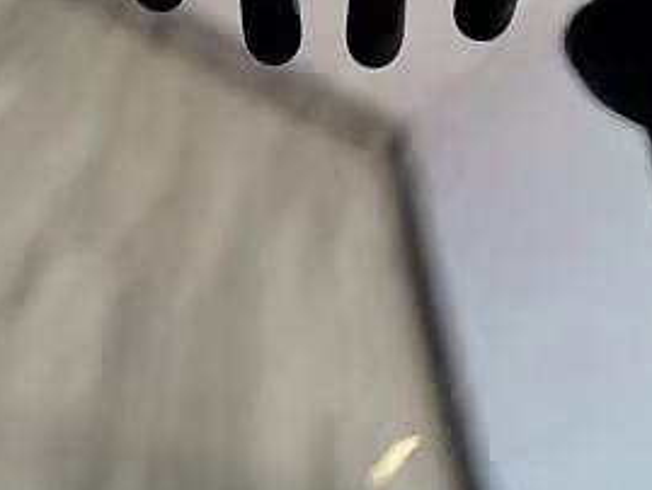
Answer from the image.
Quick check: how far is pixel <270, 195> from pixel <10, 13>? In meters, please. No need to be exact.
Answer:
0.37
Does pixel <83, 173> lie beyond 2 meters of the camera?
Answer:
No.
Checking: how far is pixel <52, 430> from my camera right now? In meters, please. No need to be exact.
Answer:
0.64
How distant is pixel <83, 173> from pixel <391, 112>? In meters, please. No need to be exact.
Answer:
0.54
